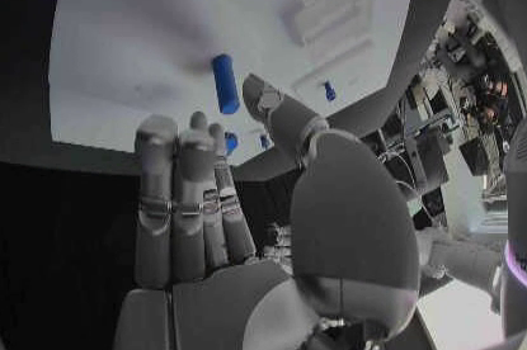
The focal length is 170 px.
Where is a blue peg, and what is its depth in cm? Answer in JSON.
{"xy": [225, 83], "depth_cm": 13.1}
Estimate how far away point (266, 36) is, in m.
0.132
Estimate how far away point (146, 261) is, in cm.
6.8
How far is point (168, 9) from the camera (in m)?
0.087
